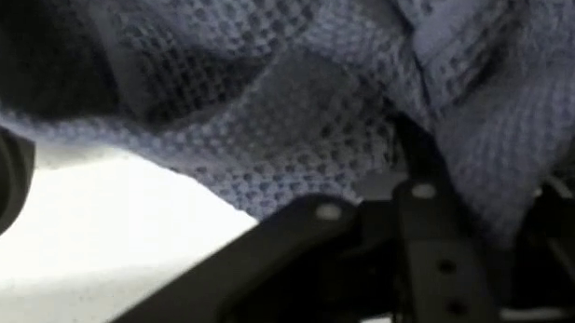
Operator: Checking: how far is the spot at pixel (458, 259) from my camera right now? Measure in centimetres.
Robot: About 9.9 centimetres.
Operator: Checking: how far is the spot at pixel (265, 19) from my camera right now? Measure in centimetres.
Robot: About 18.1 centimetres.
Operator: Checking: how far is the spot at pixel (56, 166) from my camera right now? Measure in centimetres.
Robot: About 29.1 centimetres.
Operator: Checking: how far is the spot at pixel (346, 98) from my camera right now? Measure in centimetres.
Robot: About 17.0 centimetres.
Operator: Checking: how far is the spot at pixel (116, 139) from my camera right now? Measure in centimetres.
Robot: About 17.0 centimetres.
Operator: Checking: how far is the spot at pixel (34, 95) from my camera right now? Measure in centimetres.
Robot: About 18.0 centimetres.
